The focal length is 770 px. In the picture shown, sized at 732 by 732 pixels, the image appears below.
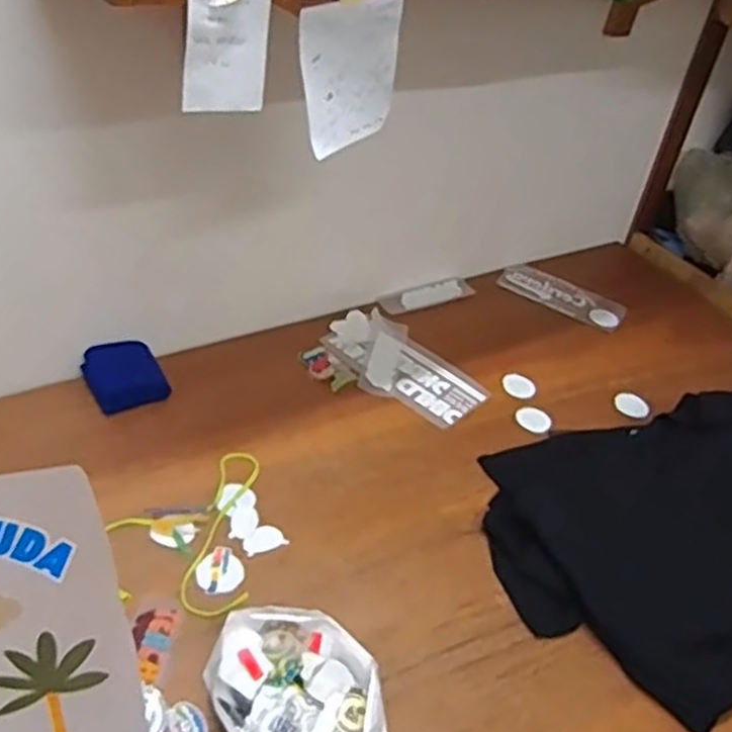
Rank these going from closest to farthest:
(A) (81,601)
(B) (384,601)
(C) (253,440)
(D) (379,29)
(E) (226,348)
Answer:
1. (A) (81,601)
2. (D) (379,29)
3. (B) (384,601)
4. (C) (253,440)
5. (E) (226,348)

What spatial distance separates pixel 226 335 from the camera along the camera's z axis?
4.304ft

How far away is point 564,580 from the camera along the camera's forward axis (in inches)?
39.39

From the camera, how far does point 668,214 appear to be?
5.873ft

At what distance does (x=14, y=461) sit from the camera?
102.2 centimetres

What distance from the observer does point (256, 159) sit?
46.85 inches

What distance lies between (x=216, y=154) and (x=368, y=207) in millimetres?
290

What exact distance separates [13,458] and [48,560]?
0.869 meters

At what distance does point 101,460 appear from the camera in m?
1.063

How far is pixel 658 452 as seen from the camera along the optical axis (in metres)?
1.142

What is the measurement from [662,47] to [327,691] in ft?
4.202

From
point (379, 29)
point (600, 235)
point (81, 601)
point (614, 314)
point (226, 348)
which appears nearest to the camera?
point (81, 601)

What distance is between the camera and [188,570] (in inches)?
38.02

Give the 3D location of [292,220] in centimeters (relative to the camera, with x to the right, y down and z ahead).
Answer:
(-12.3, -24.0, 126.9)

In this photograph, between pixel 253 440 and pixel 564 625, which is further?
pixel 253 440

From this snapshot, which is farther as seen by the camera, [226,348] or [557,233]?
[557,233]

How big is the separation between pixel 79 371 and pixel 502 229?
0.870m

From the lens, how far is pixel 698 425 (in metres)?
1.185

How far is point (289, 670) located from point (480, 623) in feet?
0.826

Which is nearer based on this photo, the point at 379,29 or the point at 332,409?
the point at 379,29

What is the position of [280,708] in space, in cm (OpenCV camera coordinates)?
(-9.4, 36.8, 83.8)

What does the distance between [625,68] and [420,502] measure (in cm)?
92.3

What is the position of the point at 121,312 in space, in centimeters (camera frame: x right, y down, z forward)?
(-39.2, -8.5, 121.0)
